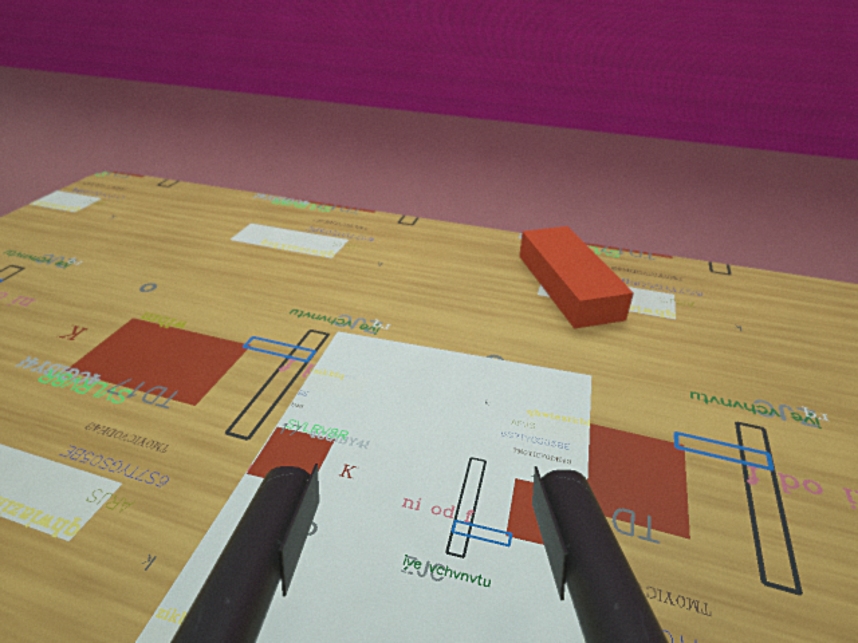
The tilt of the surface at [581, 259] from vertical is 90°.
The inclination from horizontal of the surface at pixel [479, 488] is 0°.
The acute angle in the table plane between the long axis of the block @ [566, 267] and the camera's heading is 14°.
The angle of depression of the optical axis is 37°.
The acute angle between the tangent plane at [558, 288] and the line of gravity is 1°.
